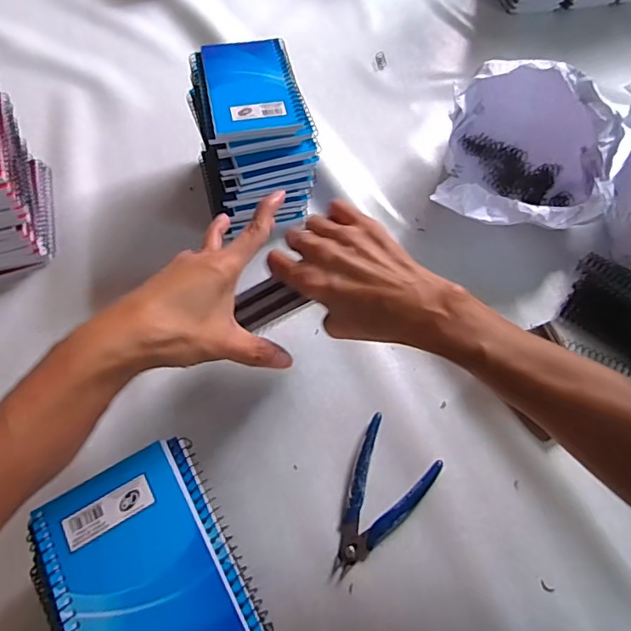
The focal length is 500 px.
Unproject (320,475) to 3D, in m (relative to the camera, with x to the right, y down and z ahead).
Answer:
(0.004, 0.133, 0.435)

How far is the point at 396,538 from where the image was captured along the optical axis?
41.7 cm

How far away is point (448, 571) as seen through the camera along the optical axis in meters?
0.408

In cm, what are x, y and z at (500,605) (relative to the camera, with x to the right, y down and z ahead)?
(14.1, 21.8, 39.9)

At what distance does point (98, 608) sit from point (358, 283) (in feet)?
0.770

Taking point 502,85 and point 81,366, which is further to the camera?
point 502,85

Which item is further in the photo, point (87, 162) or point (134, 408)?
point (87, 162)

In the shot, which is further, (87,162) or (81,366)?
(87,162)

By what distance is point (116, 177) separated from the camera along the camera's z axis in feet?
1.916

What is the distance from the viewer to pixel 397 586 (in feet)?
1.323

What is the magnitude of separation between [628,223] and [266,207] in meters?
0.412

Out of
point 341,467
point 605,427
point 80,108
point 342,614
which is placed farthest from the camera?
point 80,108

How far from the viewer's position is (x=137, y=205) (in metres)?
0.567

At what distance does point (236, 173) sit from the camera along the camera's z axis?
1.558ft

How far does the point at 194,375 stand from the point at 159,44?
0.514 meters

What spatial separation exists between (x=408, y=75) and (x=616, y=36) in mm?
423

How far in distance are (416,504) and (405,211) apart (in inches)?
12.41

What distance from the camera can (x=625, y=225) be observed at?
0.528 m

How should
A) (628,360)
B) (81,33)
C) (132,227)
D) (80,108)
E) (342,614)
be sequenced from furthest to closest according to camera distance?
(81,33) → (80,108) → (132,227) → (628,360) → (342,614)

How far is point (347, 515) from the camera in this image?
420mm

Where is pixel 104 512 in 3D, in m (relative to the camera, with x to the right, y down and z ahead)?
(-0.126, 0.116, 0.310)

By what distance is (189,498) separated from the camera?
32.0 centimetres

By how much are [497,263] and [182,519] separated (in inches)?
16.98
